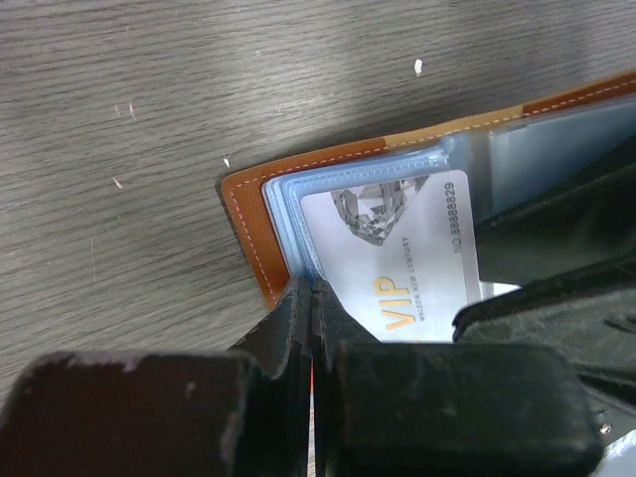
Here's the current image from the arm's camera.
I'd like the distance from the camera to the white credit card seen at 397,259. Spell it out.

fourteen centimetres

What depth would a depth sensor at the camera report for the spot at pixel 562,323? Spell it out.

nine centimetres

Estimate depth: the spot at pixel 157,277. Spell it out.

thirteen centimetres

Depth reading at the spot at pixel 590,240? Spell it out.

twelve centimetres

